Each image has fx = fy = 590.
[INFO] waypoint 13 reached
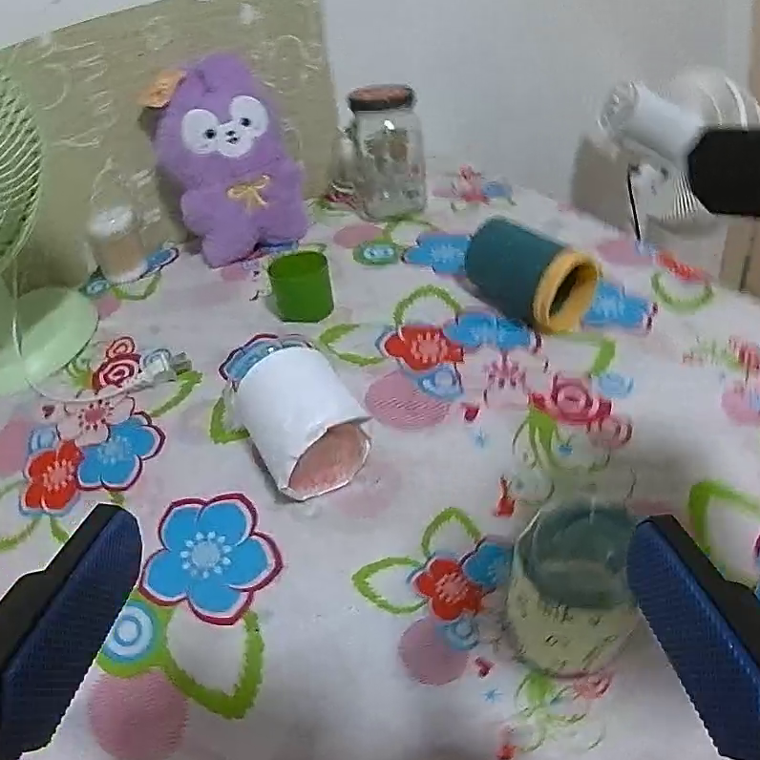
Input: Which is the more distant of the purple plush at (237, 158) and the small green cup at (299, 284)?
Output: the purple plush
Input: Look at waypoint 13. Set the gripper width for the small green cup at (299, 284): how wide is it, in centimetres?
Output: ~5.4 cm
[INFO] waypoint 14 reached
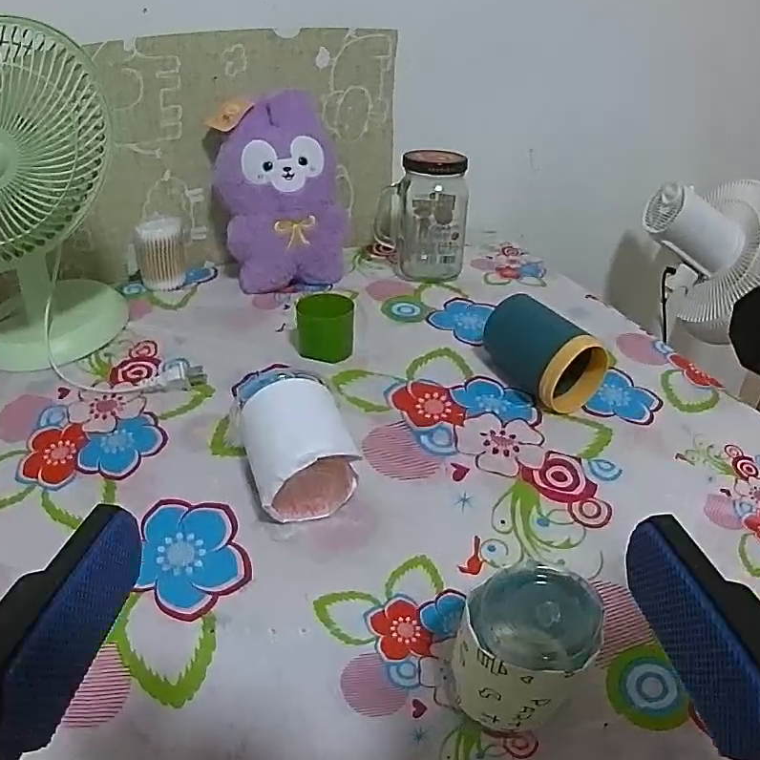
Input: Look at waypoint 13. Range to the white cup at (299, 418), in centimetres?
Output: ~32.0 cm
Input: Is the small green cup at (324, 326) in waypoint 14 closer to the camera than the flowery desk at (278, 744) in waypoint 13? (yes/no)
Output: no
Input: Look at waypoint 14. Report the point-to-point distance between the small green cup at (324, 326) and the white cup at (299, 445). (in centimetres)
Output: ~18.1 cm
